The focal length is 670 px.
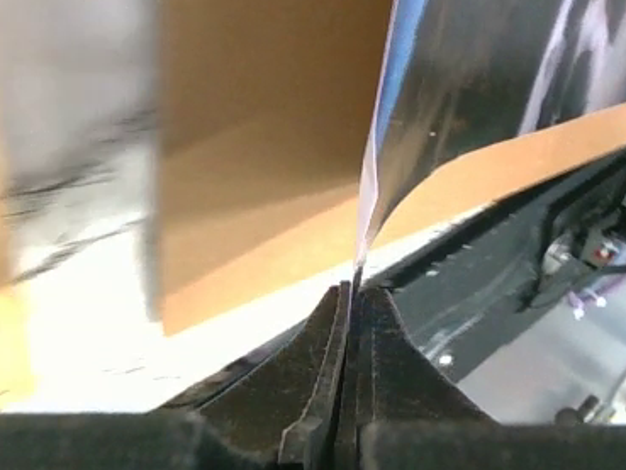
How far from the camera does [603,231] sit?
1.369 feet

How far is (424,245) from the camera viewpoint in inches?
11.79

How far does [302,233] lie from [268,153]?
39 millimetres

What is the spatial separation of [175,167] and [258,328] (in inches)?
3.44

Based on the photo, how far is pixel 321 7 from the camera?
7.13 inches

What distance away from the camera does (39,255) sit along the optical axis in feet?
0.564

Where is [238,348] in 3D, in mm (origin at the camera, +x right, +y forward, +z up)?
(-26, 247, -41)

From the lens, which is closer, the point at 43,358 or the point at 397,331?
the point at 397,331

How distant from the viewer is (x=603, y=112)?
33.6 cm

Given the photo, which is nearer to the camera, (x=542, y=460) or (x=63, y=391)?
(x=542, y=460)

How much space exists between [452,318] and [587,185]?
11.7 cm

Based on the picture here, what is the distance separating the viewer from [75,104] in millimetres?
155

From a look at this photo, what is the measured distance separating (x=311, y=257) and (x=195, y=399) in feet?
0.219

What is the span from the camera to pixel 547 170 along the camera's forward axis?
1.071ft

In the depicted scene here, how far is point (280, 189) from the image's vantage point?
0.208 metres

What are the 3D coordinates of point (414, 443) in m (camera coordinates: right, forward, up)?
(0.005, 0.033, -0.010)

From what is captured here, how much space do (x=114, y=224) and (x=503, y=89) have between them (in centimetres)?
15.7

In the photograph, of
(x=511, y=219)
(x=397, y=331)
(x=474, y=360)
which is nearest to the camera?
(x=397, y=331)

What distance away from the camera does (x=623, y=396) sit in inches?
30.88

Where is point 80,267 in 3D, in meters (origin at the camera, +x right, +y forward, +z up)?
(-0.060, 0.182, -0.008)

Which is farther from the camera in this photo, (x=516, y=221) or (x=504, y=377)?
(x=504, y=377)

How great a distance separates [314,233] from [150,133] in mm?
77

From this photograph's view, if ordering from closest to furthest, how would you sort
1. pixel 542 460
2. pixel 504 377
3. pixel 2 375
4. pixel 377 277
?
pixel 542 460 → pixel 2 375 → pixel 377 277 → pixel 504 377
